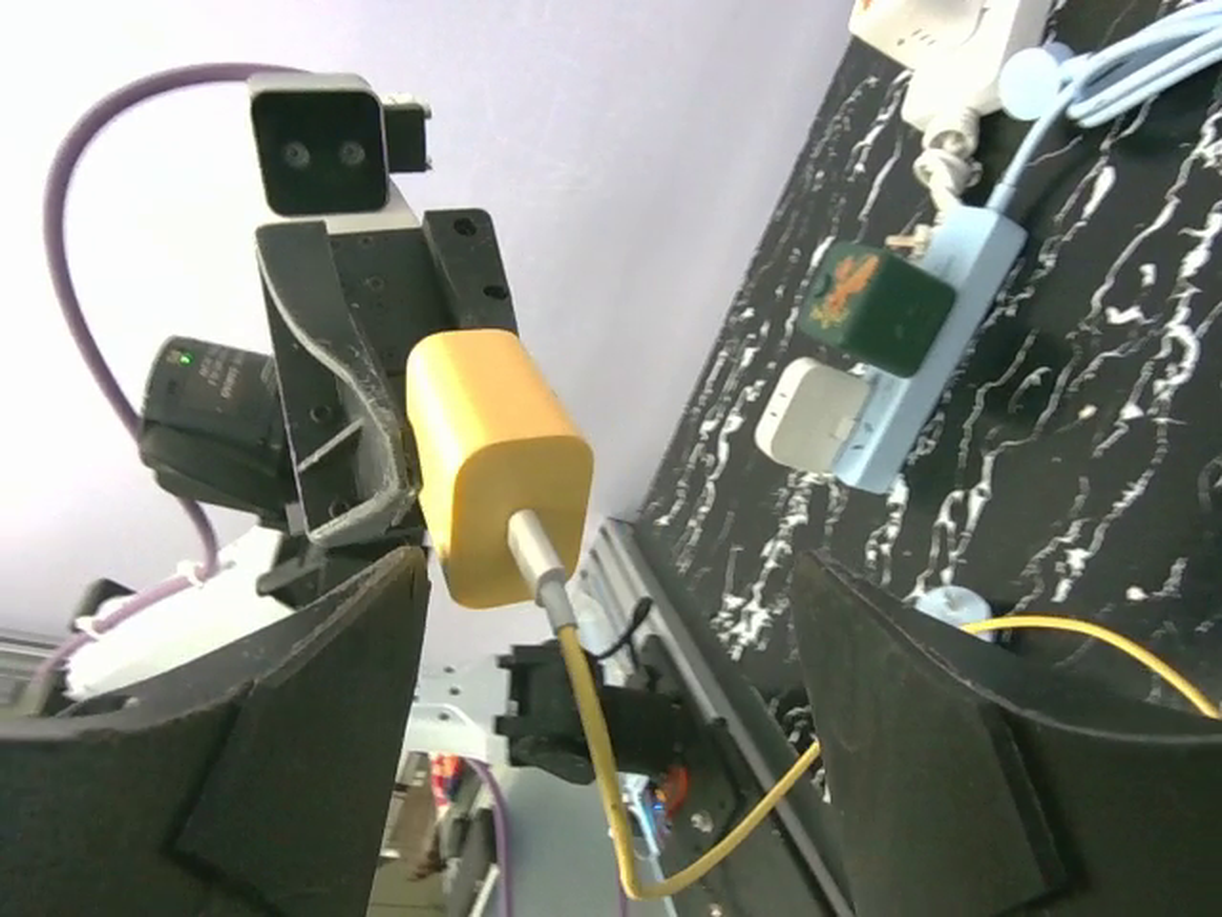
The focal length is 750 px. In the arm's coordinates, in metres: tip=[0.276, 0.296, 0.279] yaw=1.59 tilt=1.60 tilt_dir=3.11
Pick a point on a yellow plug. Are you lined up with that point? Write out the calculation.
Yellow plug: pixel (503, 449)
Spot straight below the gripper: (609, 564)
Gap right in the image ≈ 0.014 m, ignoring height (the point only appears left of the landing spot because of the viewpoint)
Gap up in the image ≈ 0.007 m
Image right, in the arm's axes = (cos(yaw), sin(yaw)) = (cos(1.59), sin(1.59)) = (-0.019, 1.000)
Image up, in the arm's axes = (-sin(yaw), cos(yaw)) = (-1.000, -0.019)
Move = gap right * image right + gap up * image up = 0.014 * (-0.019, 1.000) + 0.007 * (-1.000, -0.019) = (-0.007, 0.014) m
New position = tip + move = (0.276, 0.296) + (-0.007, 0.014) = (0.269, 0.310) m
Length of the move = sqrt((-0.007)^2 + 0.014^2) = 0.016 m
Lined up (within 0.02 m)? 0.016 < 0.02, so yes
